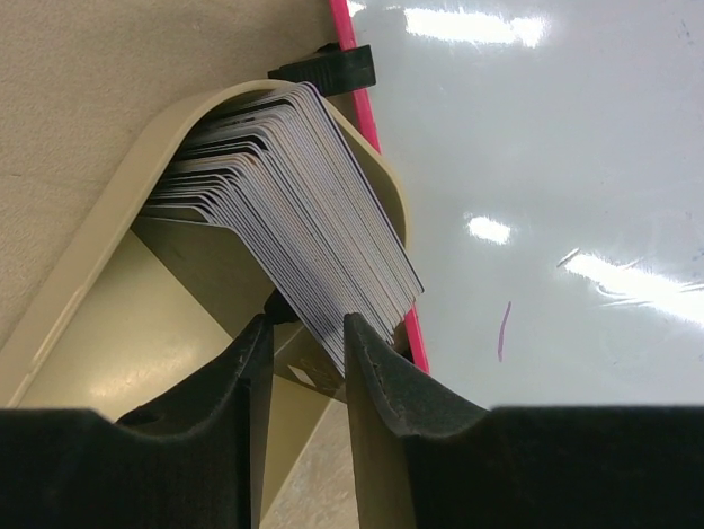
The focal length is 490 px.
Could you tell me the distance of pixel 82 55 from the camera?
5.64 inches

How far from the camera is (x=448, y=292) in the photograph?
21.7 cm

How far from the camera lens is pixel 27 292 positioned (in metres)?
0.148

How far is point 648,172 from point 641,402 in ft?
0.359

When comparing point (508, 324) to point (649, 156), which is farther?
point (508, 324)

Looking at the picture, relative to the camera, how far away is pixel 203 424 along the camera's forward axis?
0.065 meters

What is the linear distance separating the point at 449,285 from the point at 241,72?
0.121 meters

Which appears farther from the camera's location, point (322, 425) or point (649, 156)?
point (322, 425)

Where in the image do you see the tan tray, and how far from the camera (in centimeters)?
[74,275], 12.8 centimeters

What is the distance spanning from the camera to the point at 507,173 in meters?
0.196

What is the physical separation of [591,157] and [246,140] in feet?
0.446

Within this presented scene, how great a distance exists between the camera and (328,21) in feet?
0.638

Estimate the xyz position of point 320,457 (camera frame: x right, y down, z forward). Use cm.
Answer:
(-1.7, 9.9, 24.9)

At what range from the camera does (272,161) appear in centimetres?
12.8

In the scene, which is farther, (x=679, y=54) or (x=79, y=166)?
(x=679, y=54)

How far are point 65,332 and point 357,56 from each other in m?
0.136

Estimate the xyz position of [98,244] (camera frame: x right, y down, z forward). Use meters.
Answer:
(-0.068, -0.005, 0.126)

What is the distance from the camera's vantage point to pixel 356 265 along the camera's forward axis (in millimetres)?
156
